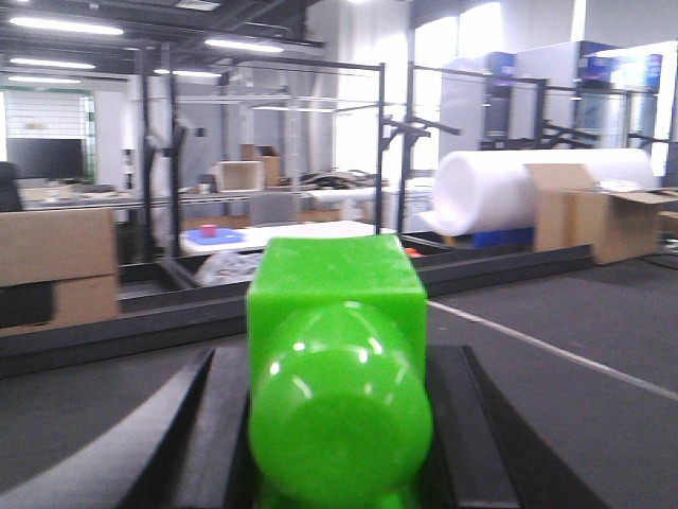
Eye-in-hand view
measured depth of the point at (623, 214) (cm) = 171.5
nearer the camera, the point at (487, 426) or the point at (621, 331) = point at (487, 426)
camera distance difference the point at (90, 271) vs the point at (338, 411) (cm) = 98.7
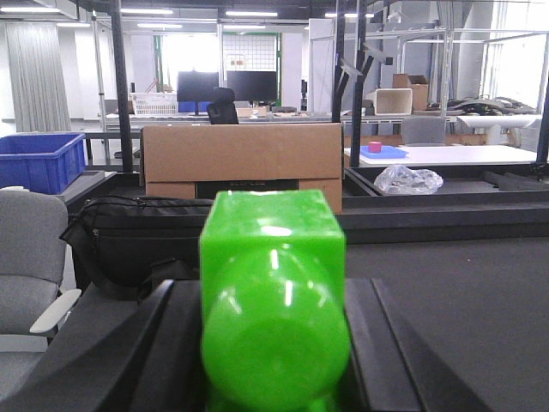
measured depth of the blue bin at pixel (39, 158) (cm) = 138.8
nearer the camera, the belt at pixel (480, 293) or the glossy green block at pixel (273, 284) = glossy green block
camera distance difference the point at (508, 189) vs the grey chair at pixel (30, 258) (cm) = 61.7
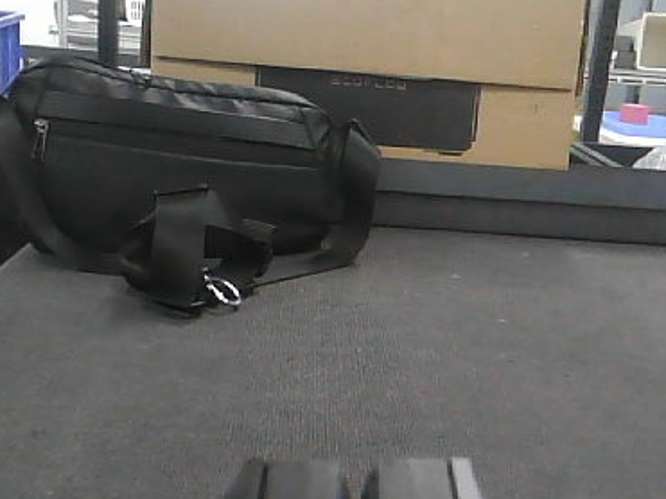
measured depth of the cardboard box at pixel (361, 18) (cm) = 91.0
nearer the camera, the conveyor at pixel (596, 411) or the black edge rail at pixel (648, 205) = conveyor
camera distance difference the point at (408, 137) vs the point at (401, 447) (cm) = 44.8
